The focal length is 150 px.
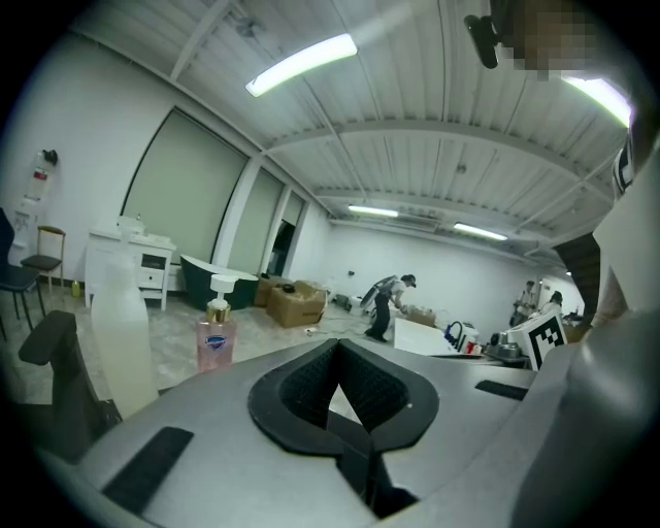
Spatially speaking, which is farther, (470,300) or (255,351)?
(470,300)

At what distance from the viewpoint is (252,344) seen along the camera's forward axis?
1500mm

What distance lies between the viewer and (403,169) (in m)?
2.278

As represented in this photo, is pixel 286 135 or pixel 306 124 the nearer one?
pixel 306 124

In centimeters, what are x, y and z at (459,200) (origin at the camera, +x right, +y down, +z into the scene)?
(239.4, -122.8, 242.1)

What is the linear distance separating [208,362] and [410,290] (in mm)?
4512

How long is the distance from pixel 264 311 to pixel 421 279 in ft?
12.710

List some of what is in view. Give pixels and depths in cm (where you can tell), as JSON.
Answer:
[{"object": "pink pump bottle", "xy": [213, 336], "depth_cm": 18.9}, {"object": "tall translucent bottle", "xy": [119, 329]}]

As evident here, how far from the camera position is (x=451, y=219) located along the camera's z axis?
10.398 ft

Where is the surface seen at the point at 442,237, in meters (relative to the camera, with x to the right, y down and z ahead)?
(2.795, -0.690, 3.558)

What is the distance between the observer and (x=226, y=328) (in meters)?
0.207

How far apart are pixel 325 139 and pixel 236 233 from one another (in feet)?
7.124

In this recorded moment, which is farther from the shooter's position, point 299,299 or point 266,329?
point 299,299

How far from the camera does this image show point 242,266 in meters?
2.841

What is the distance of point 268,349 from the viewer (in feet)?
5.062

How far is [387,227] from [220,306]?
4437 millimetres

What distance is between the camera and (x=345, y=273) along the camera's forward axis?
15.808 feet

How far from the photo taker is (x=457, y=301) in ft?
11.469
